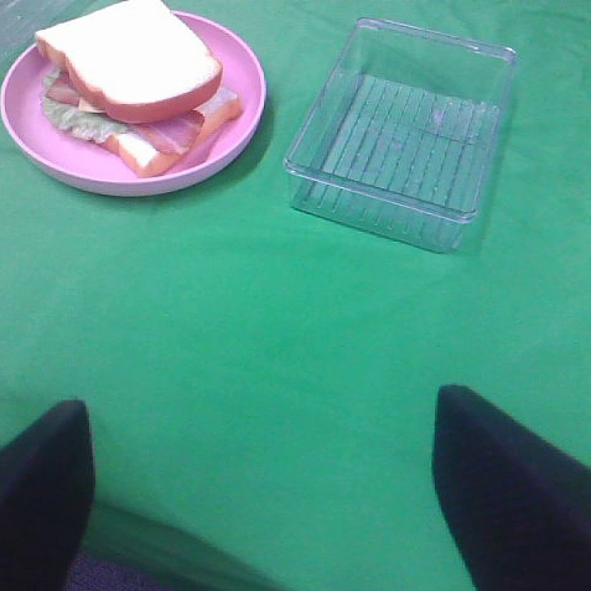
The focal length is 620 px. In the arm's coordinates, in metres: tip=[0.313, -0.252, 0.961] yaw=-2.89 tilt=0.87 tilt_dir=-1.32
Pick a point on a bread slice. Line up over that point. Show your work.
Bread slice: pixel (134, 61)
Going straight down, the gripper lands at: (242, 554)
Gap right in the picture ≈ -0.083 m
Gap up in the picture ≈ 0.339 m
Picture right, in the arm's axes = (cos(yaw), sin(yaw)) = (cos(-2.89), sin(-2.89)) = (-0.969, -0.249)
Picture up, in the arm's axes = (-sin(yaw), cos(yaw)) = (0.249, -0.969)
Move = gap right × picture right + gap up × picture up = -0.083 × (-0.969, -0.249) + 0.339 × (0.249, -0.969) = (0.165, -0.308) m
Goal = tip + move = (0.313, -0.252) + (0.165, -0.308) = (0.478, -0.560) m
Length of the move = √(0.165² + (-0.308)²) = 0.349 m
Lined up already (within 0.02 m)? 0.349 ≥ 0.02, so no
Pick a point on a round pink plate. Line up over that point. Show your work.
Round pink plate: pixel (84, 166)
Going straight down, the gripper lands at: (242, 554)
Gap right in the picture ≈ -0.121 m
Gap up in the picture ≈ 0.274 m
Picture right, in the arm's axes = (cos(yaw), sin(yaw)) = (cos(-2.89), sin(-2.89)) = (-0.969, -0.249)
Picture up, in the arm's axes = (-sin(yaw), cos(yaw)) = (0.249, -0.969)
Move = gap right × picture right + gap up × picture up = -0.121 × (-0.969, -0.249) + 0.274 × (0.249, -0.969) = (0.185, -0.235) m
Goal = tip + move = (0.313, -0.252) + (0.185, -0.235) = (0.498, -0.487) m
Length of the move = √(0.185² + (-0.235)²) = 0.299 m
Lined up already (within 0.02 m)? 0.299 ≥ 0.02, so no
